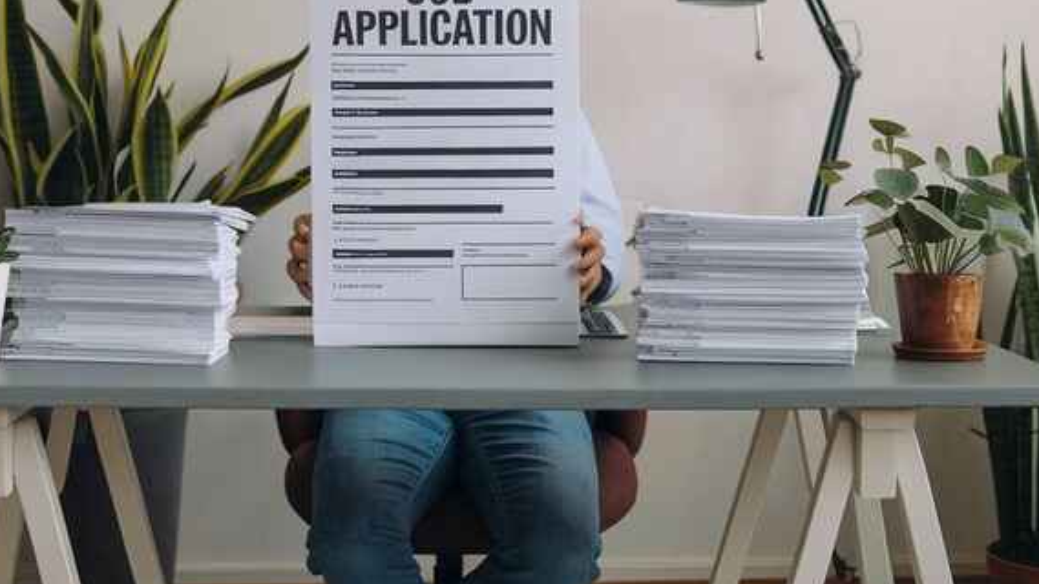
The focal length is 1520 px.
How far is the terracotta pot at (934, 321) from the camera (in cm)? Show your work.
Endpoints: (898, 315), (982, 315)
Physical size ≈ 10.0 cm
Apparent size = 982 - 898 = 84 px
Depth = focal length · physical size / apparent size = 1520 · 10.0 / 84 = 181.0 cm
